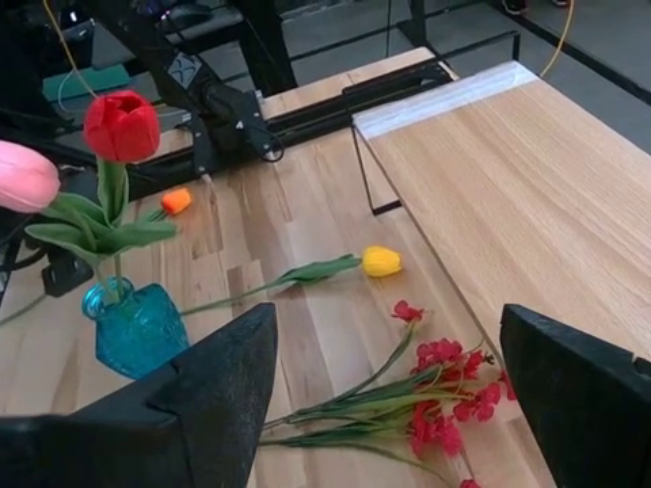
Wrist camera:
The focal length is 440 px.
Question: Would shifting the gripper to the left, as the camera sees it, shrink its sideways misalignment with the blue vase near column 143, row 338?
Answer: yes

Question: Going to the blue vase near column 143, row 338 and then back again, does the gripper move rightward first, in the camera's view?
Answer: no

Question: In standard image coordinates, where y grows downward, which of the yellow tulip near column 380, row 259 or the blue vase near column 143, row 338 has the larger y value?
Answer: the blue vase

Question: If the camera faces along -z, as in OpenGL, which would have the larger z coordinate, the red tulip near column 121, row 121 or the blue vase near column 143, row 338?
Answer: the red tulip

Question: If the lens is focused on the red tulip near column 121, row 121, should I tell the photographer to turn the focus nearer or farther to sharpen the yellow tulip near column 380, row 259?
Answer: farther

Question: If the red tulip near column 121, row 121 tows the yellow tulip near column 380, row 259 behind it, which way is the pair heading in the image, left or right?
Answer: left

